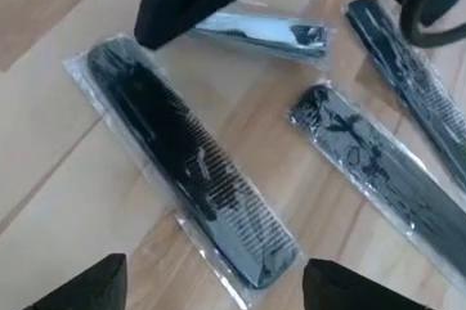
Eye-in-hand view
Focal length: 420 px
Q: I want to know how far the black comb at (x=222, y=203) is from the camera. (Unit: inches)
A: The depth is 7.0 in.
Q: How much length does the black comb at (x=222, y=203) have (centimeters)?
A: Looks like 12.8 cm.
